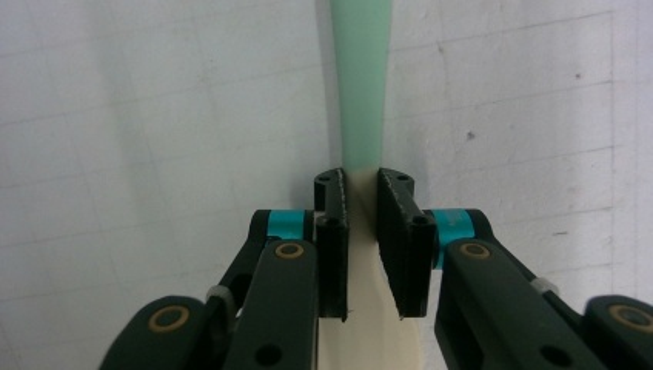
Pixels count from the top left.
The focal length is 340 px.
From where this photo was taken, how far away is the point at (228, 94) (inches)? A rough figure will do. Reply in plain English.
4 in, roughly.
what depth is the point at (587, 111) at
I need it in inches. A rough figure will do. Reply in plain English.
It's roughly 4 in from the lens.
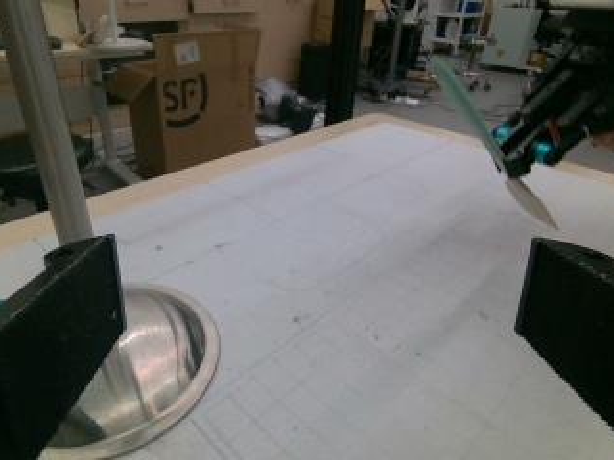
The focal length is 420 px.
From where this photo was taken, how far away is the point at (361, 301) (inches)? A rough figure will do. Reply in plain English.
13 in, roughly.
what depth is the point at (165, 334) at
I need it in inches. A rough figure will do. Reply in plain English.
It's roughly 11 in from the lens.
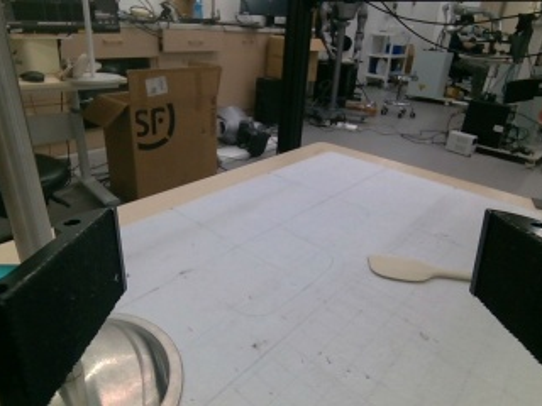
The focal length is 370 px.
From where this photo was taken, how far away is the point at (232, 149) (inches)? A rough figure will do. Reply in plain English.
102 in, roughly.
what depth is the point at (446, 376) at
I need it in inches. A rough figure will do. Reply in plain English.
It's roughly 11 in from the lens.
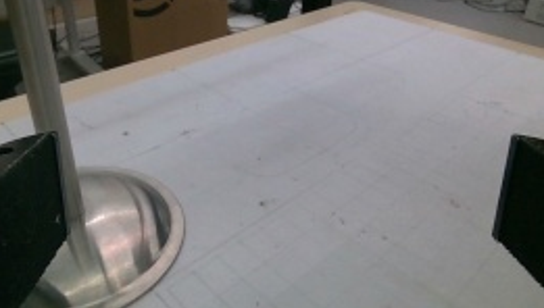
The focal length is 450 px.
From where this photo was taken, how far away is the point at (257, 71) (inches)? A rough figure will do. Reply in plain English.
22 in, roughly.
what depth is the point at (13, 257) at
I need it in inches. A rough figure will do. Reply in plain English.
It's roughly 3 in from the lens.
